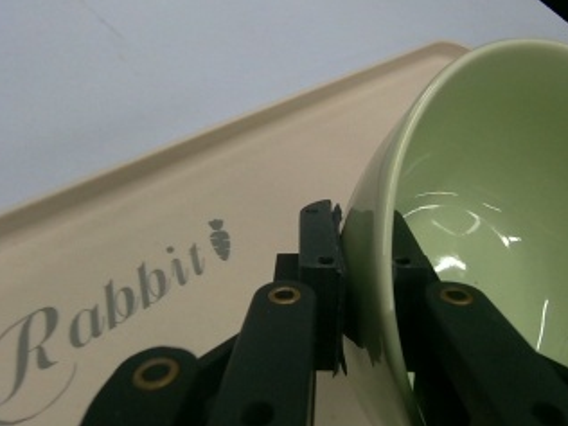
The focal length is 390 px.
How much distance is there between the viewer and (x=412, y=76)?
10.78 inches

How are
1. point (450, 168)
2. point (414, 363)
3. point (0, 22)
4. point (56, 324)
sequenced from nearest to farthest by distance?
point (414, 363), point (450, 168), point (56, 324), point (0, 22)

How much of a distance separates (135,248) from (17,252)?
0.041m

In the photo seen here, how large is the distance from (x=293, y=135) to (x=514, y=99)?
0.443 feet

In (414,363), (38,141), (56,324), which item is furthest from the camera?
(38,141)

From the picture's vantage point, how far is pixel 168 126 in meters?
0.202

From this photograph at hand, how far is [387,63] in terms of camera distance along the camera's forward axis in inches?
10.20

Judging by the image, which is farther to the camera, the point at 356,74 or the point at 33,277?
the point at 356,74

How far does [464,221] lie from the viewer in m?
0.131

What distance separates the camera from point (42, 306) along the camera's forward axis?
5.72 inches

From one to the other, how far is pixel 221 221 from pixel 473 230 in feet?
0.347

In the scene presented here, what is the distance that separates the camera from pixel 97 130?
19.1 centimetres

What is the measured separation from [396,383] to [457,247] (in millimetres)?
78

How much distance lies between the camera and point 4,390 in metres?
0.131

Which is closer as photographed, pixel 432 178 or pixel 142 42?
pixel 432 178

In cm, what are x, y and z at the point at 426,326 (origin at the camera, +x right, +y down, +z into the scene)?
(2.5, 2.0, 6.6)

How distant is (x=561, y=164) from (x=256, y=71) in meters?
0.180

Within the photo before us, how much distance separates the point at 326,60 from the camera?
26.2 cm

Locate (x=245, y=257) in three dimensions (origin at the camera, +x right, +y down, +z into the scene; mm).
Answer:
(-17, 20, 174)

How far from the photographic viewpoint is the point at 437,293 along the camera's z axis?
2.66 inches

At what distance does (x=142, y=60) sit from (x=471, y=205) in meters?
0.189

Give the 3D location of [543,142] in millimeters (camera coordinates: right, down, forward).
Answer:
(73, -20, 105)
